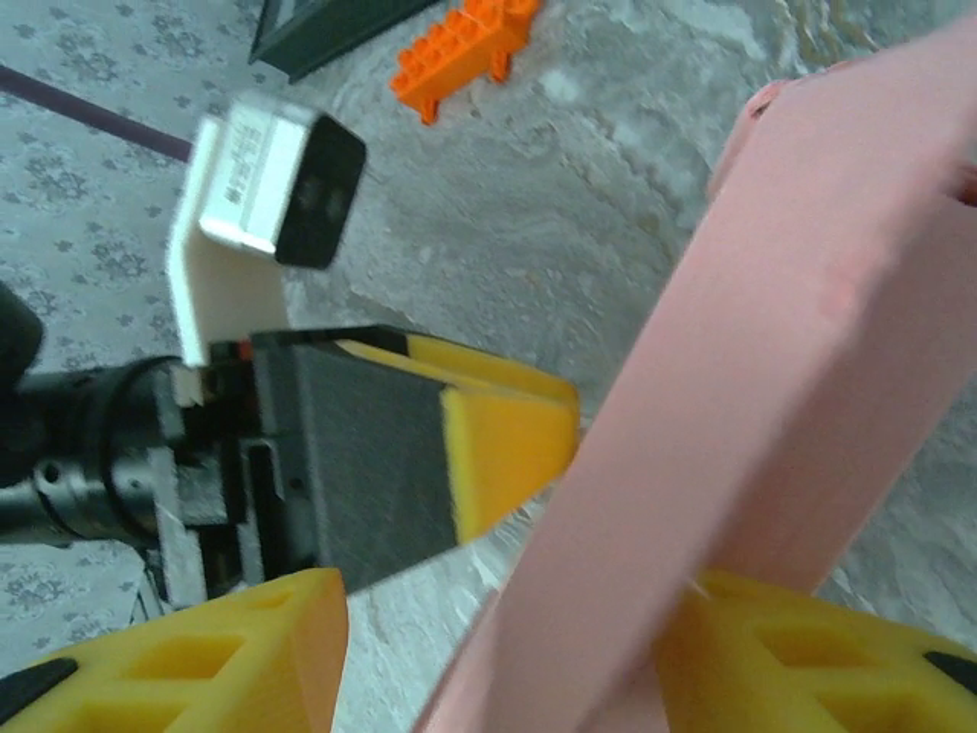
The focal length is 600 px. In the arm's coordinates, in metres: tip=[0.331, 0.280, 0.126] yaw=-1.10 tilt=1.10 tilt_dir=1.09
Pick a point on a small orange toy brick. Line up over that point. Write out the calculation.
Small orange toy brick: pixel (477, 41)
Going straight down, the gripper lands at: (507, 592)
Offset right in the image ≈ -0.097 m
Offset up in the image ≈ 0.265 m
Image right, in the arm's axes = (cos(yaw), sin(yaw)) = (cos(-1.10), sin(-1.10)) = (0.454, -0.891)
Image up, in the arm's axes = (-sin(yaw), cos(yaw)) = (0.891, 0.454)
Move = offset right × image right + offset up × image up = -0.097 × (0.454, -0.891) + 0.265 × (0.891, 0.454) = (0.192, 0.207) m
Target = tip + move = (0.331, 0.280) + (0.192, 0.207) = (0.523, 0.487) m
Distance to move = √(0.192² + 0.207²) = 0.282 m
Lined up already (within 0.02 m)? 0.282 ≥ 0.02, so no
